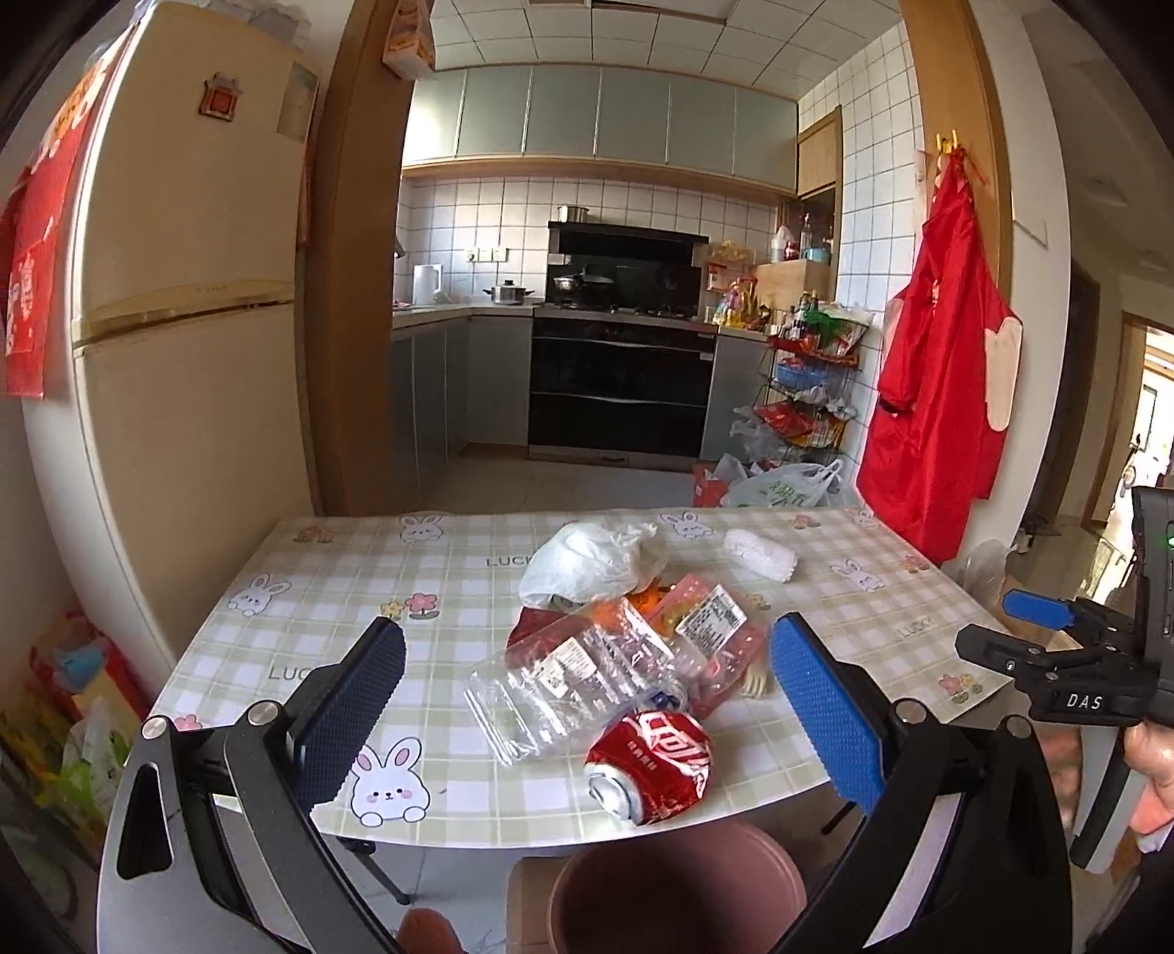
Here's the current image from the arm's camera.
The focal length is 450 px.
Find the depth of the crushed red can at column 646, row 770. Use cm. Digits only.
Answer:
31.6
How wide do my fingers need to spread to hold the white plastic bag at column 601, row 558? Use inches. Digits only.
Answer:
3.5
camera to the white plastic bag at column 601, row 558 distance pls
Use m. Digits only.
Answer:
0.477
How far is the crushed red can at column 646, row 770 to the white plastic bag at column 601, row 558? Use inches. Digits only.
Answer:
8.9
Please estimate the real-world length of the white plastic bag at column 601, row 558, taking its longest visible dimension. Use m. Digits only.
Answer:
0.166
